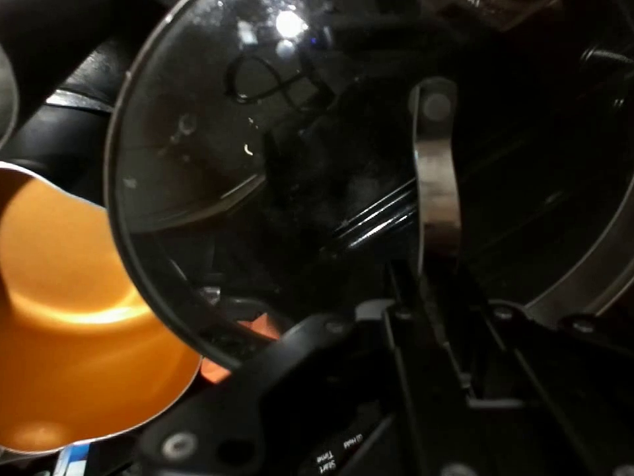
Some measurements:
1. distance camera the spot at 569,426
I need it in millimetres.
78 millimetres
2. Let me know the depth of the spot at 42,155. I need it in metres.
0.28 metres
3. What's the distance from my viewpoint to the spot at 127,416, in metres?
0.38 metres
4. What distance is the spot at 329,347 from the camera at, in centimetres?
11 centimetres
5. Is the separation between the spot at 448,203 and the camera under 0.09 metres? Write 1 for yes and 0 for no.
0
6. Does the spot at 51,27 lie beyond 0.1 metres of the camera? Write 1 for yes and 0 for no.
1
